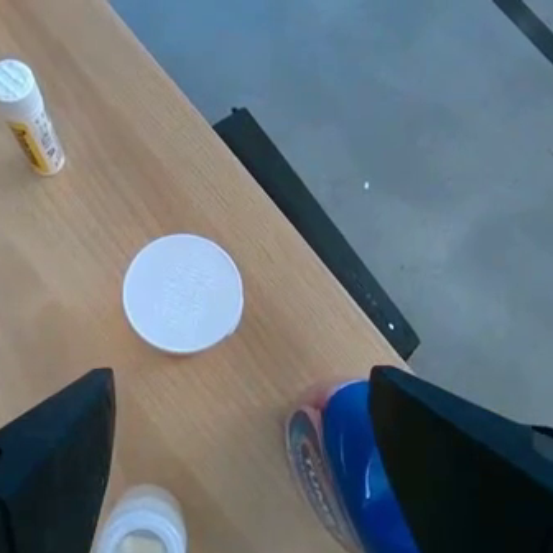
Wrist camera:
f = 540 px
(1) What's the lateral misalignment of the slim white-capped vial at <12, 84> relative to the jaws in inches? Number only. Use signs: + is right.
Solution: -3.2
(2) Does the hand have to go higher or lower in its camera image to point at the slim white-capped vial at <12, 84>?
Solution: up
